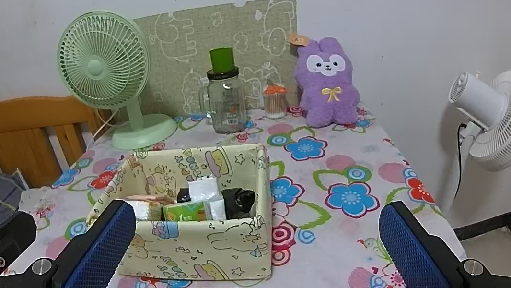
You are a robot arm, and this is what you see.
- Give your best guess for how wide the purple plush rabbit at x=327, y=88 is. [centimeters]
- Best guess: 11.9 centimeters.
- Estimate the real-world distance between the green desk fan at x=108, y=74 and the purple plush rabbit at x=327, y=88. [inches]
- It comes to 18.4 inches.
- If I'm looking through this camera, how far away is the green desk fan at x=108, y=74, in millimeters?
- 537 millimeters, roughly.
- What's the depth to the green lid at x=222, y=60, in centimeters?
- Around 62.2 centimeters.
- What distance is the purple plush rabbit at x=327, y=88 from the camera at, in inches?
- About 25.0 inches.
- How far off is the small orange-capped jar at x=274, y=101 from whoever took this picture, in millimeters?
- It's roughly 700 millimeters from the lens.
